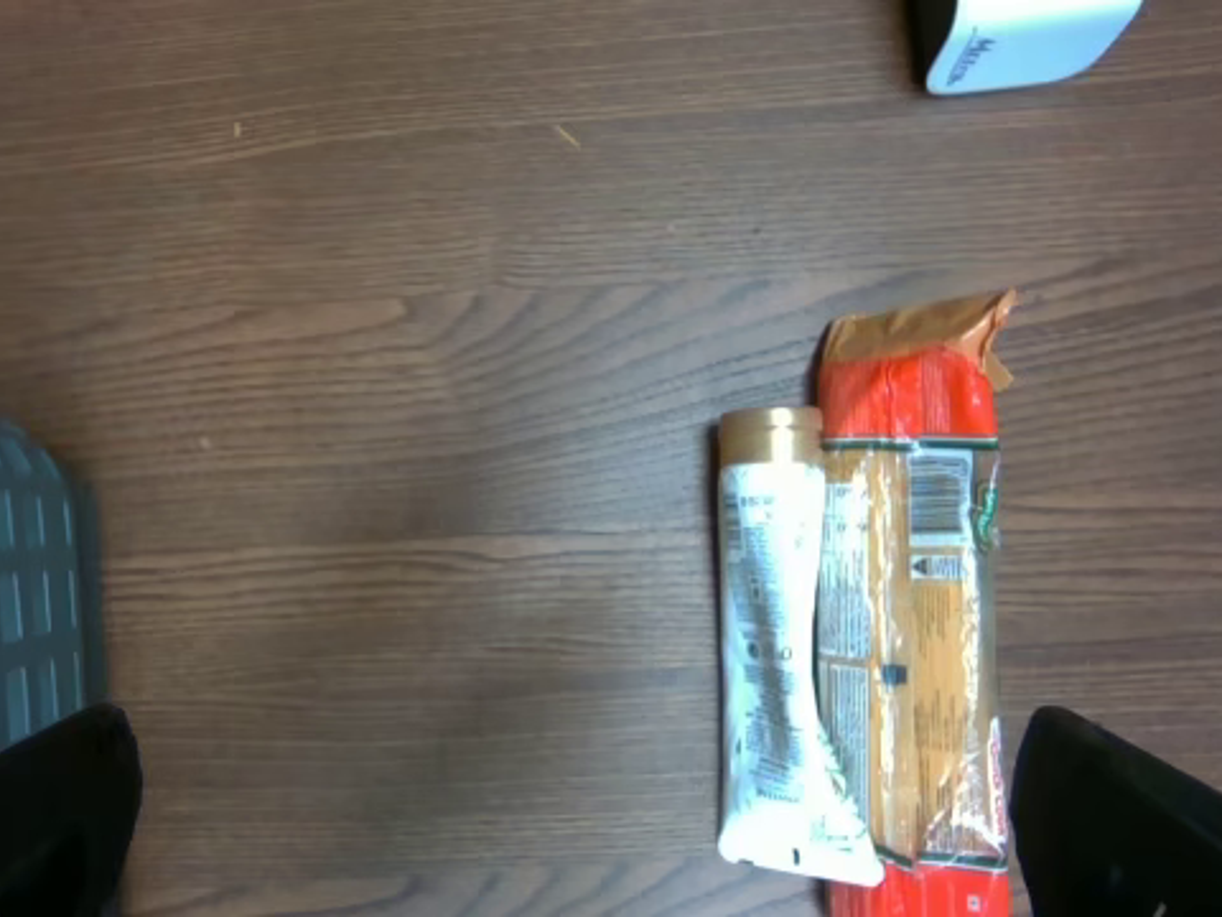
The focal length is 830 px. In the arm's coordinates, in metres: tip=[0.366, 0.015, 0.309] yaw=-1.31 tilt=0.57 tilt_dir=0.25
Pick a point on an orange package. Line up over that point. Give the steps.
Orange package: pixel (912, 378)
Going straight down, the gripper lands at: (556, 601)
Offset right in the picture ≈ 0.157 m
Offset up in the picture ≈ 0.104 m
Picture right, in the arm's axes = (cos(yaw), sin(yaw)) = (cos(-1.31), sin(-1.31)) = (0.258, -0.966)
Picture up, in the arm's axes = (-sin(yaw), cos(yaw)) = (0.966, 0.258)
Move = offset right * picture right + offset up * picture up = 0.157 * (0.258, -0.966) + 0.104 * (0.966, 0.258) = (0.141, -0.125) m
Target = tip + move = (0.366, 0.015) + (0.141, -0.125) = (0.507, -0.110) m
Distance to move = sqrt(0.141^2 + (-0.125)^2) = 0.188 m
Lined up before moving (within 0.02 m)? 0.188 >= 0.02, so no
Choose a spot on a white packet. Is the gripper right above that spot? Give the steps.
White packet: pixel (795, 829)
Going straight down, the gripper lands at: (556, 601)
Offset right in the picture ≈ 0.106 m
Offset up in the picture ≈ -0.096 m
Picture right, in the arm's axes = (cos(yaw), sin(yaw)) = (cos(-1.31), sin(-1.31)) = (0.258, -0.966)
Picture up, in the arm's axes = (-sin(yaw), cos(yaw)) = (0.966, 0.258)
Move = offset right * picture right + offset up * picture up = 0.106 * (0.258, -0.966) + (-0.096) * (0.966, 0.258) = (-0.065, -0.127) m
Target = tip + move = (0.366, 0.015) + (-0.065, -0.127) = (0.301, -0.112) m
Distance to move = sqrt((-0.065)^2 + (-0.127)^2) = 0.143 m
Lined up (within 0.02 m)? 0.143 >= 0.02, so no
